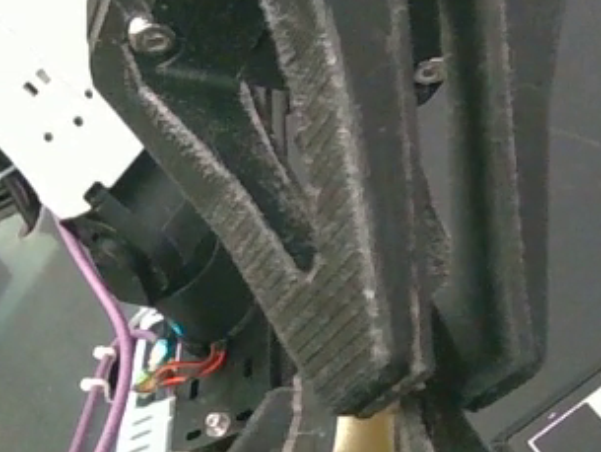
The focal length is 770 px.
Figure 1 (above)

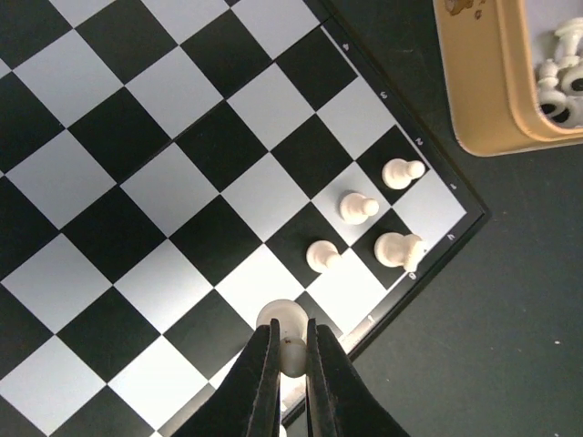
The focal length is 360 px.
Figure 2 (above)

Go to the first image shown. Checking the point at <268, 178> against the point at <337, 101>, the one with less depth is the point at <337, 101>.
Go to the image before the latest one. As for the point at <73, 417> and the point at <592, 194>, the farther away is the point at <73, 417>.
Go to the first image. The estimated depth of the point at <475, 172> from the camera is 90 mm.
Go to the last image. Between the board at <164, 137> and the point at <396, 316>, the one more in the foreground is the board at <164, 137>.
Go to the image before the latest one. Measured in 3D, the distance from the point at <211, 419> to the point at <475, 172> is 412 mm.
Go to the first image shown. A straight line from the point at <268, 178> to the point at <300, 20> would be 28 mm long.
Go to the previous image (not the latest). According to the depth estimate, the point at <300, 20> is 81 mm from the camera.
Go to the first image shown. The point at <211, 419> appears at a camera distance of 477 mm.
